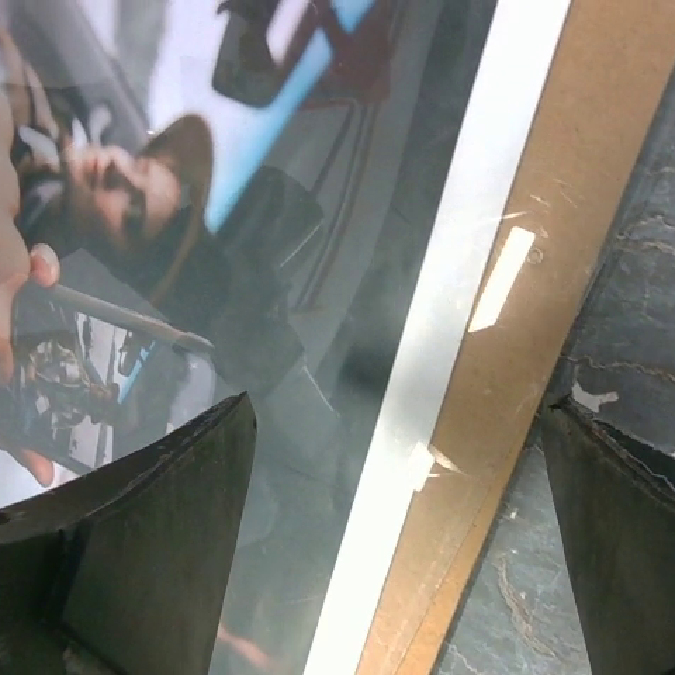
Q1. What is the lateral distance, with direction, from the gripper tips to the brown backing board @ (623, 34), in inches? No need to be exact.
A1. 2 in right

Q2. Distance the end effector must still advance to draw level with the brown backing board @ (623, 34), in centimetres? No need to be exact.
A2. 5 cm

